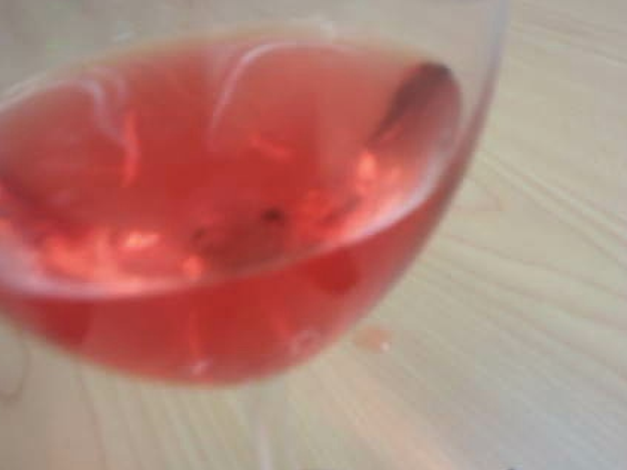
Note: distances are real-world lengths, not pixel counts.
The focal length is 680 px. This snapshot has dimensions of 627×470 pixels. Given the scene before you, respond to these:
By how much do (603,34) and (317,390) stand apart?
0.36 metres

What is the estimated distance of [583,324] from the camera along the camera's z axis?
0.24 meters

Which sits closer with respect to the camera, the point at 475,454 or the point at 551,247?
the point at 475,454

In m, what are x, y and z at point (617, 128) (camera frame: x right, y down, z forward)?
(0.159, -0.056, 0.355)

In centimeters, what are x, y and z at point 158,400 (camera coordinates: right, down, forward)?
(-5.3, 5.7, 23.2)

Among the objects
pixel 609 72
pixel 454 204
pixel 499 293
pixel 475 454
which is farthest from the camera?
pixel 609 72

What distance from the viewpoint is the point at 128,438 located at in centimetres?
22.0

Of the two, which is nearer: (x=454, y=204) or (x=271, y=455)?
(x=271, y=455)

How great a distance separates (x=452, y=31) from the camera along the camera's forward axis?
1.578 feet

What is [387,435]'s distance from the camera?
0.21m

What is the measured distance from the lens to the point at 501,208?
30.5 cm

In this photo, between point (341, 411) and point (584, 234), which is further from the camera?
point (584, 234)

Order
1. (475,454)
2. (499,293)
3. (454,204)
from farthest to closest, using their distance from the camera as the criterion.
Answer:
1. (454,204)
2. (499,293)
3. (475,454)

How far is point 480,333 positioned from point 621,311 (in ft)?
0.17

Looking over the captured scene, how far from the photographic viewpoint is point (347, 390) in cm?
22.8

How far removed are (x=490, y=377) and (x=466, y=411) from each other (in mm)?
17

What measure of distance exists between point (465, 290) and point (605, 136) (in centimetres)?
14.5

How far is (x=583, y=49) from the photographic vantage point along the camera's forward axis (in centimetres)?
44.4

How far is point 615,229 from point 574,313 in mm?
58

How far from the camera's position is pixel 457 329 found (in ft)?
0.81

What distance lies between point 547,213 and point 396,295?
0.282 ft

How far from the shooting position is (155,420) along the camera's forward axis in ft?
0.74

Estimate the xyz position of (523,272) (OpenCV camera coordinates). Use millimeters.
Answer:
(83, 15, 268)
